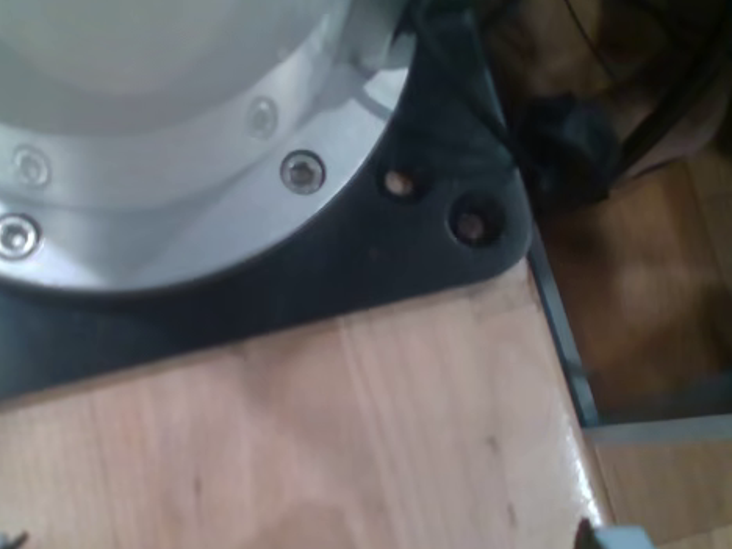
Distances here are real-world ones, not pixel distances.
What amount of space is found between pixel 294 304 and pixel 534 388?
0.05 meters

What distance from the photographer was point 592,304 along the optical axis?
0.99 meters

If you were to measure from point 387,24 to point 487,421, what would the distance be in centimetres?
8.3

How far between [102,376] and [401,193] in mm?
69

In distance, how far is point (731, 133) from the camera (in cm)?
104.2

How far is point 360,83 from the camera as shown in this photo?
0.15 meters

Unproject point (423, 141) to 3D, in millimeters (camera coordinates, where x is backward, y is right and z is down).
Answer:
(-193, 11, -27)

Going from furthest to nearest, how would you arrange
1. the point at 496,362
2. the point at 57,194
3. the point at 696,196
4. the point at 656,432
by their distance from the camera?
the point at 696,196, the point at 656,432, the point at 496,362, the point at 57,194

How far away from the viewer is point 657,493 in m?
0.94

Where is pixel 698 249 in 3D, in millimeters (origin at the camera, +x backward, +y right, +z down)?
(-1013, 344, -26)

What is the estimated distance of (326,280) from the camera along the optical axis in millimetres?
186

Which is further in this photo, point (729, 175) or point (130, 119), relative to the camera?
point (729, 175)

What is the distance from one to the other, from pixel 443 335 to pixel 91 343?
0.228 feet

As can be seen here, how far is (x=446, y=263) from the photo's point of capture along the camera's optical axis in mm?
193

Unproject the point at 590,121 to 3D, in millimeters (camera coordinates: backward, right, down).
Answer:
(-199, 46, -31)

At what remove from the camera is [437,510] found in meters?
0.19

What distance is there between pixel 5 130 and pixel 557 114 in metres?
0.12

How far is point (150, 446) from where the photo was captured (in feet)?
0.59

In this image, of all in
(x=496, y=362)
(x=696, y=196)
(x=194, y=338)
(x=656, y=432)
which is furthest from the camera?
(x=696, y=196)

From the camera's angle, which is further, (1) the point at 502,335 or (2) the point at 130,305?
(1) the point at 502,335

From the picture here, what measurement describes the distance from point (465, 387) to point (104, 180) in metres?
0.09

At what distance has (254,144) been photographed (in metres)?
0.13

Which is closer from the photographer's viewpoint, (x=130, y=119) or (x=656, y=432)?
(x=130, y=119)
